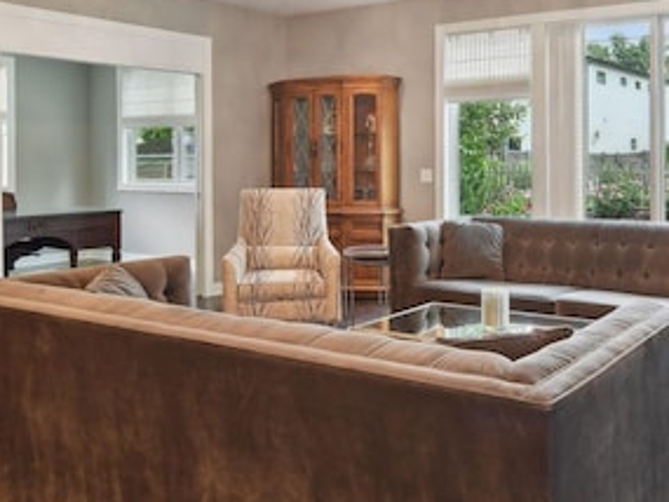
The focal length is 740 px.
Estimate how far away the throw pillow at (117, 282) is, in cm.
254.7
